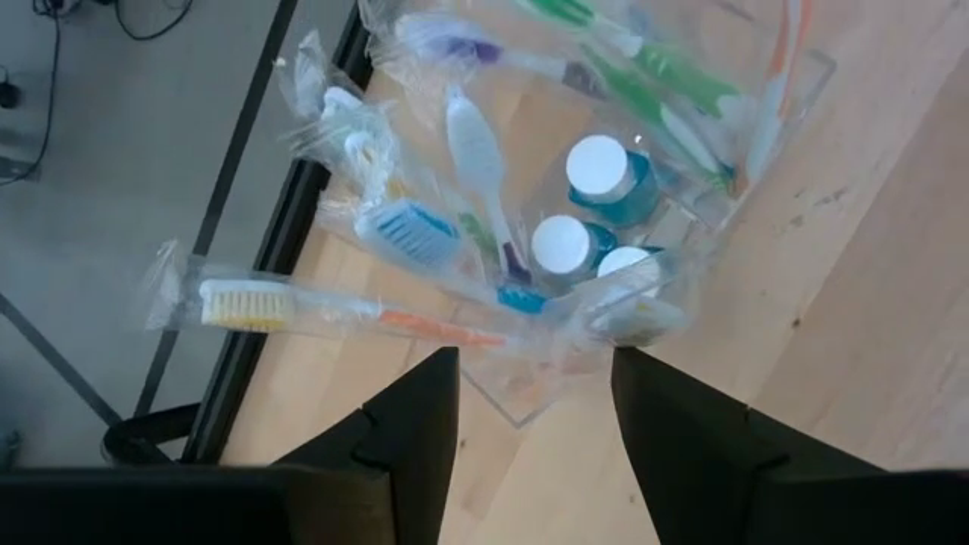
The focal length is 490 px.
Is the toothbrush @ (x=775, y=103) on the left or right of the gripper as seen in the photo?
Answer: It's right for the toothbrush @ (x=775, y=103).
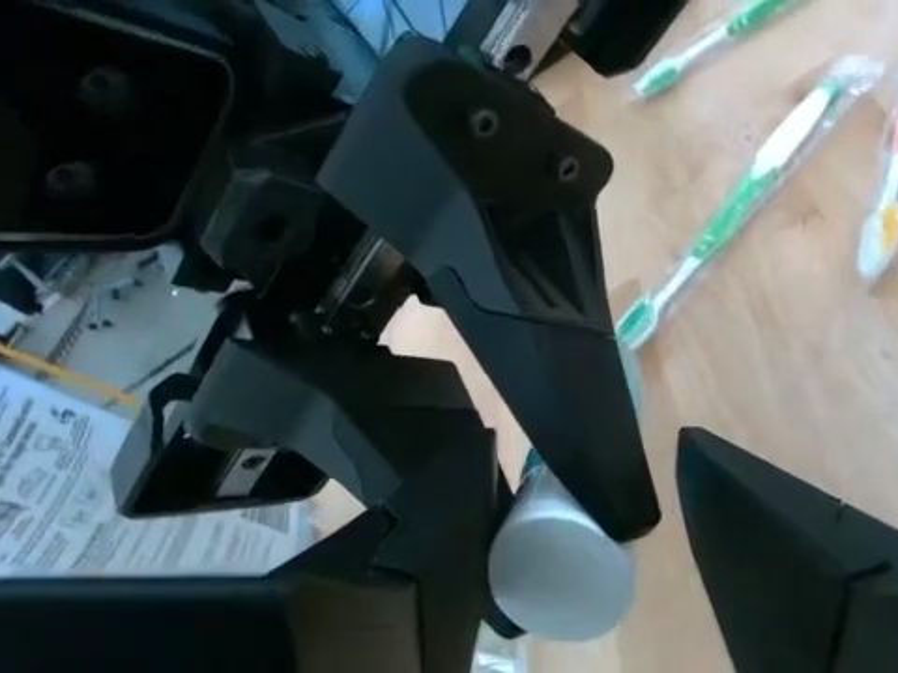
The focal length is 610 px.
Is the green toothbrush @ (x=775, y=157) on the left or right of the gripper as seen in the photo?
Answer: It's right for the green toothbrush @ (x=775, y=157).
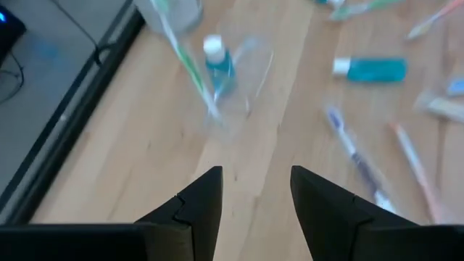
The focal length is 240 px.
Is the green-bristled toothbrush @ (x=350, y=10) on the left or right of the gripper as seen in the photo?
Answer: It's right for the green-bristled toothbrush @ (x=350, y=10).
